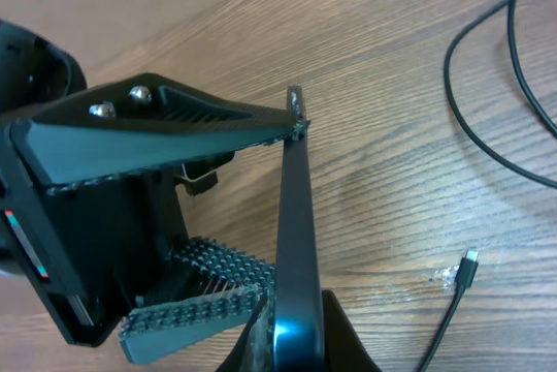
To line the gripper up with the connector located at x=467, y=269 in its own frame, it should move 0.120 m right and 0.093 m down.
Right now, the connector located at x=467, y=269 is 0.202 m from the gripper tips.
